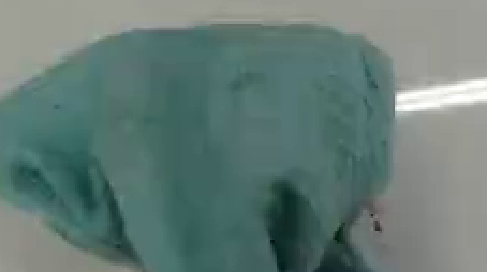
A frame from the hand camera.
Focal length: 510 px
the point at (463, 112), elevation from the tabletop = 0.000 m.
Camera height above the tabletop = 0.212 m.
